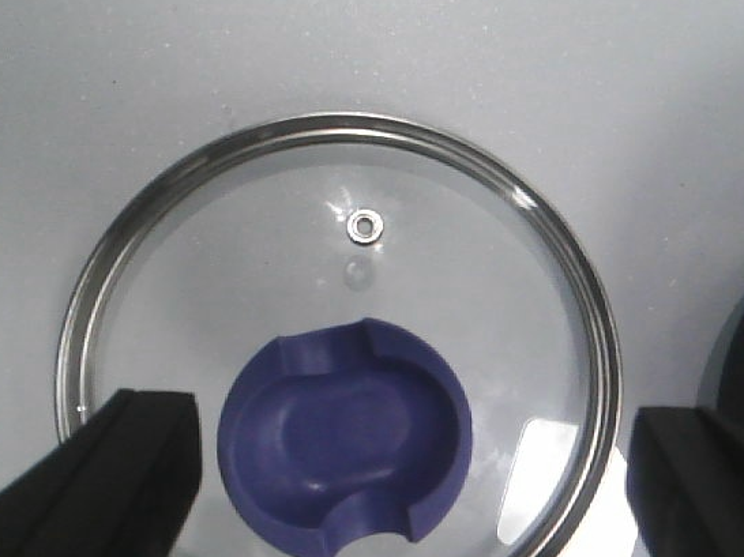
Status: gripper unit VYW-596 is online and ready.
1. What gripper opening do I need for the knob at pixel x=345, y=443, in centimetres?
6.1
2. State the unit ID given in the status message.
The unit ID is VYW-596.
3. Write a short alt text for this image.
A wrist camera looks down at a clear lid on a gray surface, with dark gripper fingers at the lower edges.
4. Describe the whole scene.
A transparent lid with a shiny metal rim, a small vent hole and a blue-purple handle lies on a plain gray surface. Two dark, blurry gripper fingers reach in from the lower left and lower right, and part of a dark object shows at the right edge.
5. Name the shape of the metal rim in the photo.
The metal rim is round, forming a ring.
